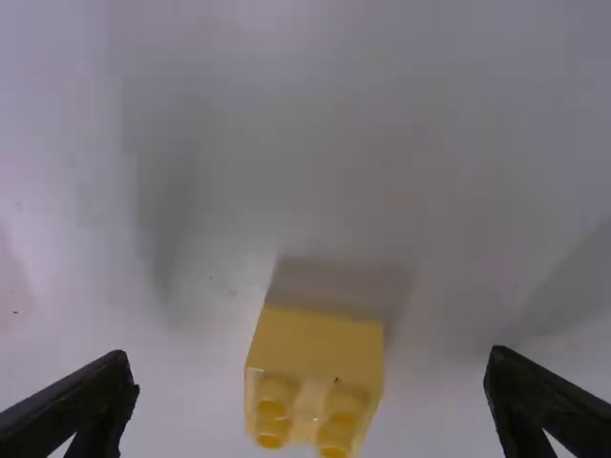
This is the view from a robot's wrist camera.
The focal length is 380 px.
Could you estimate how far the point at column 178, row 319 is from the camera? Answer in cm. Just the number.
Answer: 10.7
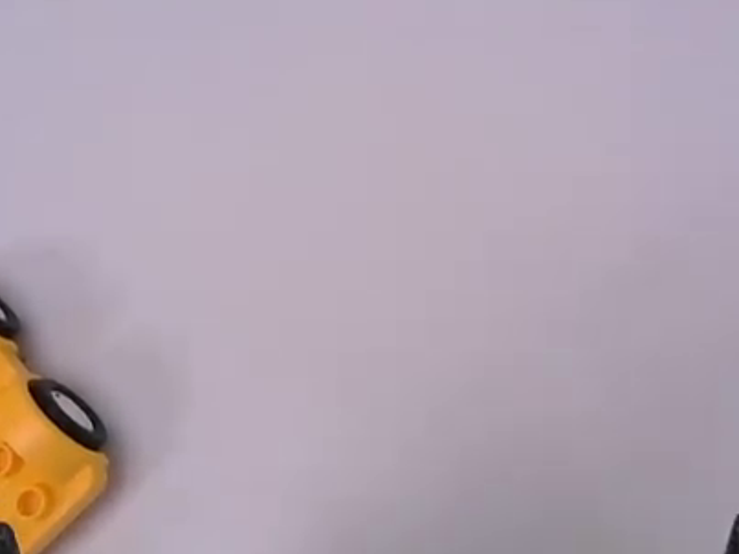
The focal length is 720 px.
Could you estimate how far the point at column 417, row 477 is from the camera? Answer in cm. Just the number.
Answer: 20.6
